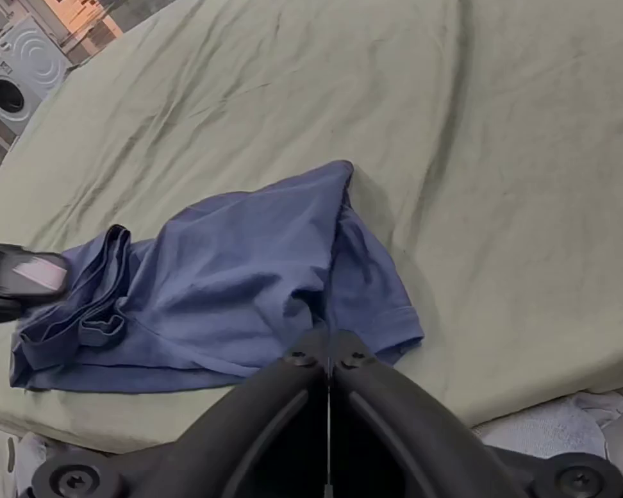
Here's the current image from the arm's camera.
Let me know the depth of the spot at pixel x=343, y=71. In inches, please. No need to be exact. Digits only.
14
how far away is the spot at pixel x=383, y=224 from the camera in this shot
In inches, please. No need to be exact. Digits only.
10
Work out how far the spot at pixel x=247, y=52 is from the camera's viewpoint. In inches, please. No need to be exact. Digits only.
18
